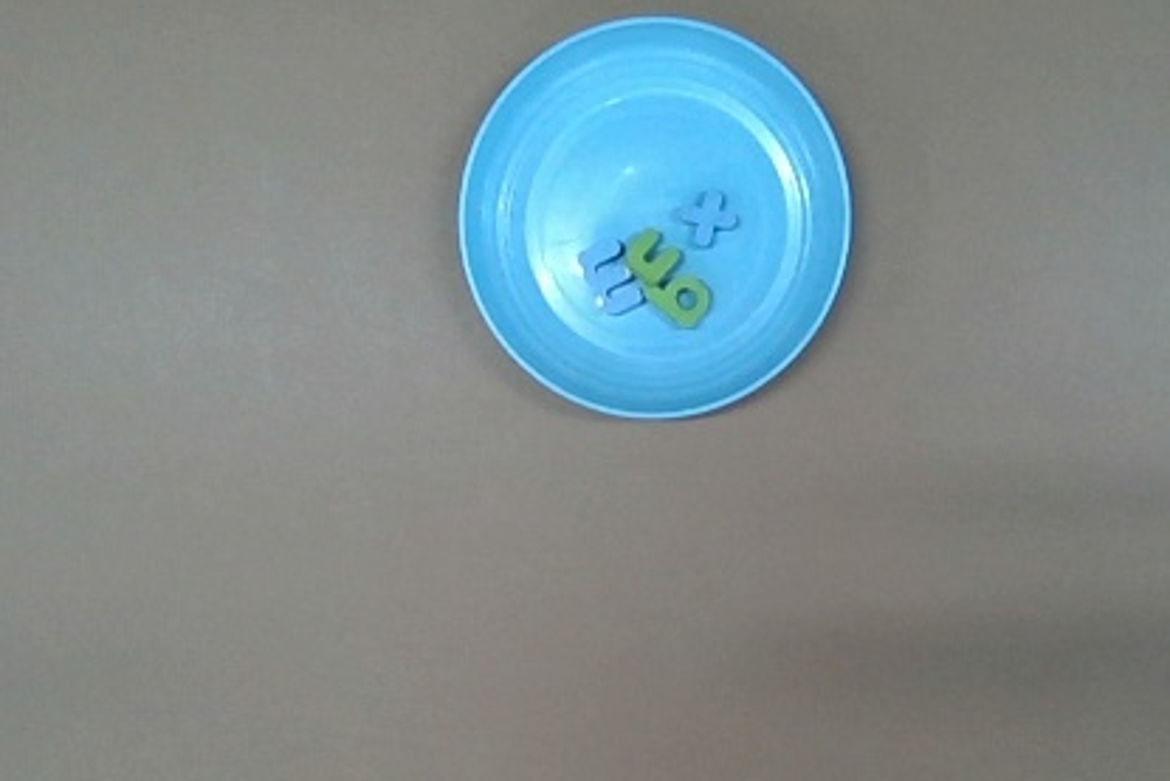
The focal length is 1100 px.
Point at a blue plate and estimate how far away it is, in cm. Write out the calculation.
Position in the image: (652, 181)
Endpoints: (655, 18), (655, 415)
Size in pixels = 415 − 18 = 397 px
Physical size ≈ 19.9 cm
Depth = focal length × physical size ÷ size in pixels = 1100 × 19.9 ÷ 397 = 55.1 cm
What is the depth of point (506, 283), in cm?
57.2
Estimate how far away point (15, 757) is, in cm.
63.2
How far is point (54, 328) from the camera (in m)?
0.596
